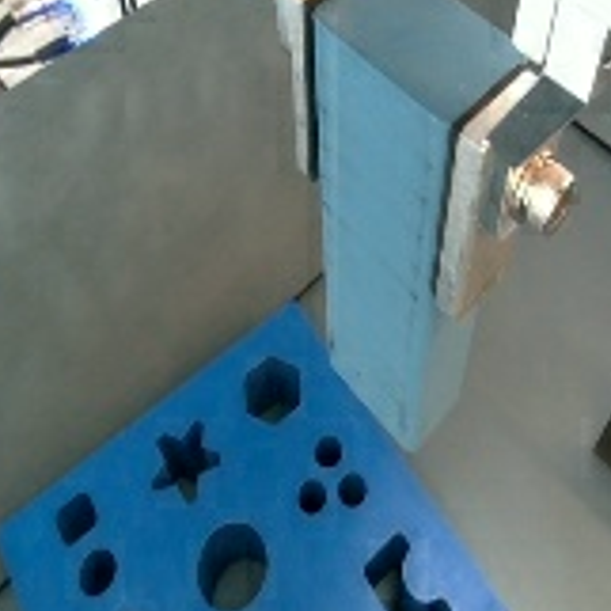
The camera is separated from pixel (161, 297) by 46.3 centimeters.
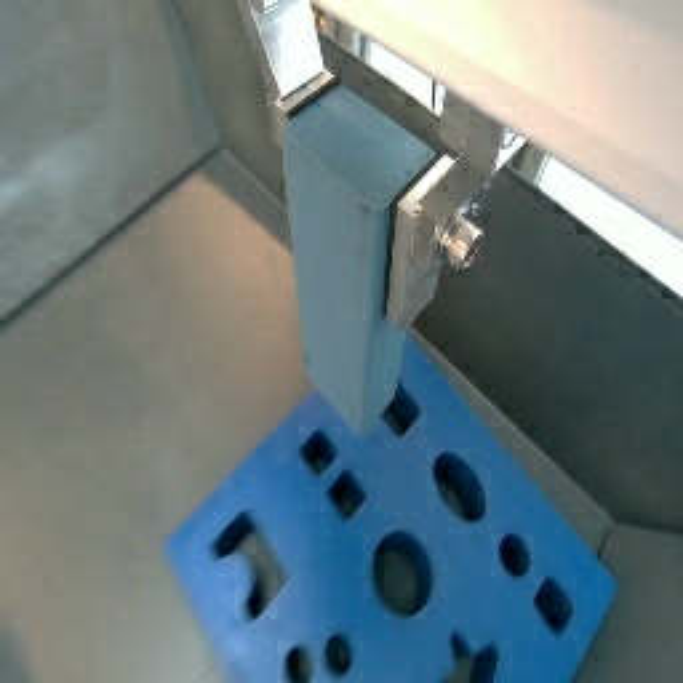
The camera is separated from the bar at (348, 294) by 13.5 centimeters.
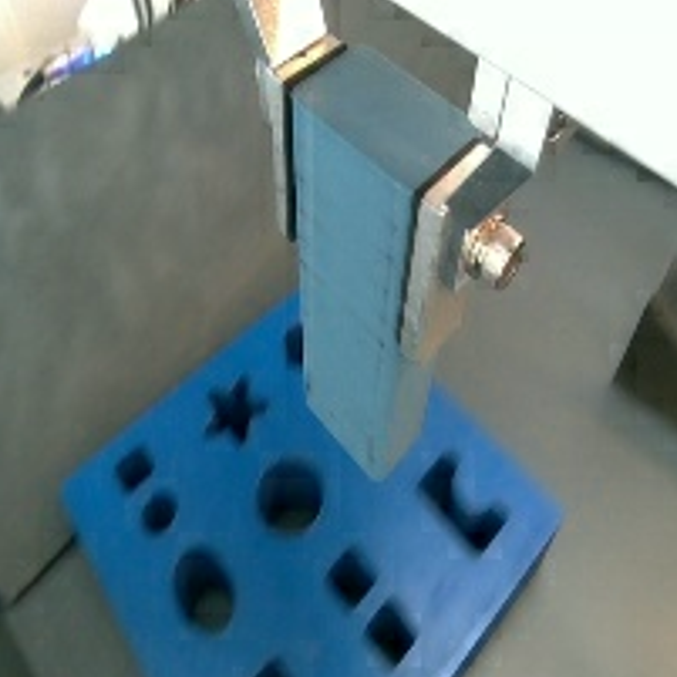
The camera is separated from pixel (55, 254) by 36.9 centimeters.
